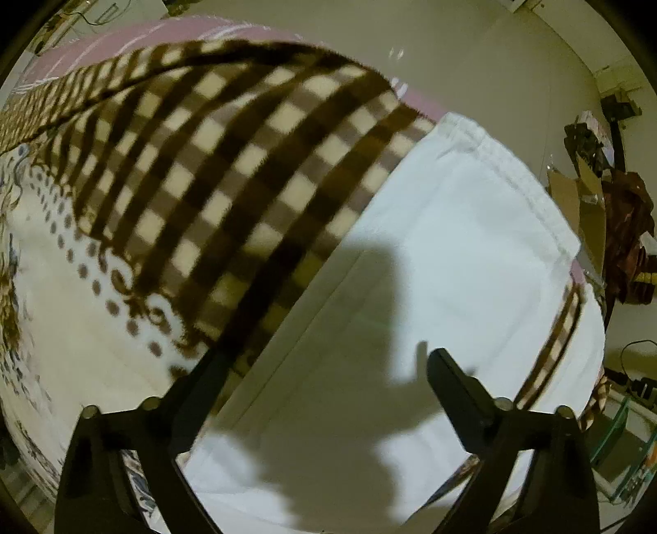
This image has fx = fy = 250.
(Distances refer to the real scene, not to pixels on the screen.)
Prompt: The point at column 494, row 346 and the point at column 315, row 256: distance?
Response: 5.6 inches

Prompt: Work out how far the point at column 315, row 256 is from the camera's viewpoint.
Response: 5.1 inches

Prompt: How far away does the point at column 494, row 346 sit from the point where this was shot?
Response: 5.9 inches

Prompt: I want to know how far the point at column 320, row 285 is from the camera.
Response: 5.2 inches

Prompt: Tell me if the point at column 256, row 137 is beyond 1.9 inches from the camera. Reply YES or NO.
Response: YES

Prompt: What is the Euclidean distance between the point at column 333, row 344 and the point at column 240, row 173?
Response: 4.2 inches

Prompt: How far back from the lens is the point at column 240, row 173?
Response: 4.7 inches

